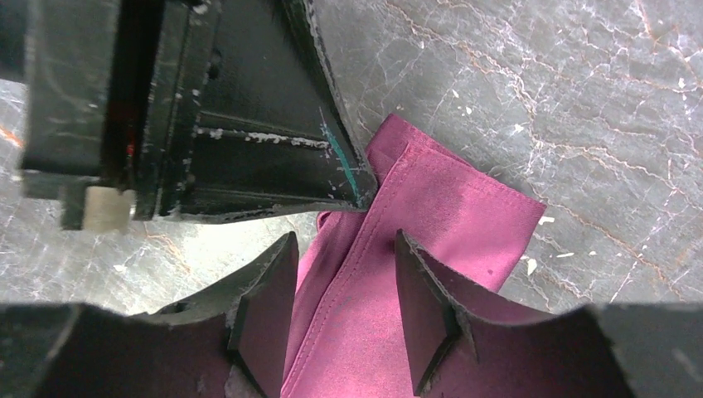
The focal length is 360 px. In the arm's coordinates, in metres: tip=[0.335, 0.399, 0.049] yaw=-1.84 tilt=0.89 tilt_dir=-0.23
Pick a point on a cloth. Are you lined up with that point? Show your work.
Cloth: pixel (469, 219)
Going straight down, the gripper lands at: (348, 235)
Error right in the picture ≈ 0.057 m
Error up in the picture ≈ 0.007 m
Picture right, in the arm's axes = (cos(yaw), sin(yaw)) = (cos(-1.84), sin(-1.84)) = (-0.266, -0.964)
Picture up, in the arm's axes = (-sin(yaw), cos(yaw)) = (0.964, -0.266)
Move = error right * picture right + error up * picture up = 0.057 * (-0.266, -0.964) + 0.007 * (0.964, -0.266) = (-0.008, -0.057) m
Goal = tip + move = (0.335, 0.399) + (-0.008, -0.057) = (0.327, 0.342) m
Distance to move = sqrt((-0.008)^2 + (-0.057)^2) = 0.058 m
Lined up (within 0.02 m)? 0.058 >= 0.02, so no
